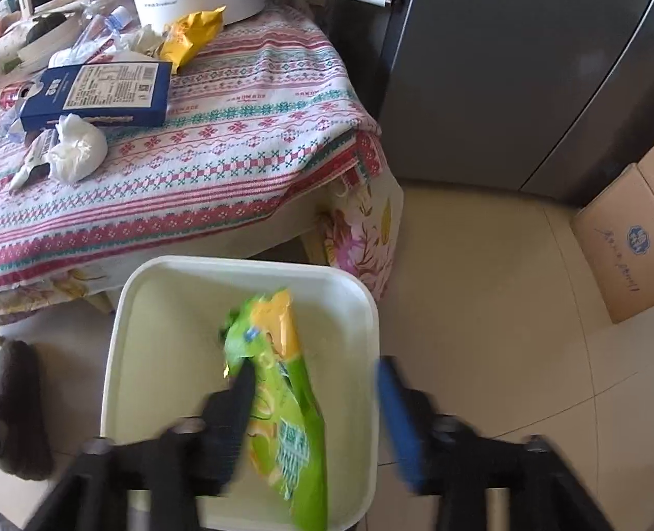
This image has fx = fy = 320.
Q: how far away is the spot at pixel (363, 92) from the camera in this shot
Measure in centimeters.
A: 52.2cm.
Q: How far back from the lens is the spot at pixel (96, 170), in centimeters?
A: 23.5cm.
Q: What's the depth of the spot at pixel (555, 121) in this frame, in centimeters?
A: 45.2cm.
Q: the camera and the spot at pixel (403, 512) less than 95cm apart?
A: Yes.
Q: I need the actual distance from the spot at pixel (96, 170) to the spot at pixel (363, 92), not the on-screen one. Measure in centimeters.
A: 46.4cm.
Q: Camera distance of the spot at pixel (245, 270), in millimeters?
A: 261mm.
